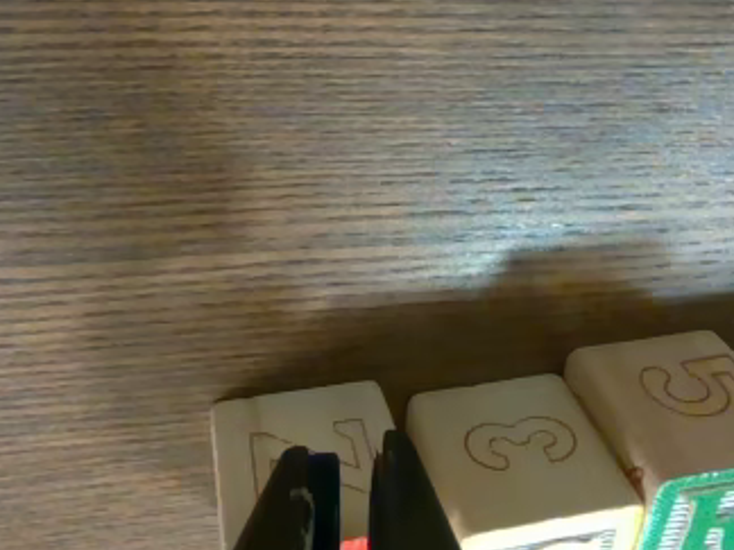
Okay, pixel x=73, y=390 versus pixel x=270, y=82: which one's closer to the camera?

pixel x=270, y=82

Determine the distance from pixel x=499, y=207 to pixel x=195, y=322. [inches] Just the number.

2.0

Along the optical axis, what's the offset from pixel x=12, y=46 to pixel x=325, y=225, in inches? Just the number.

1.0

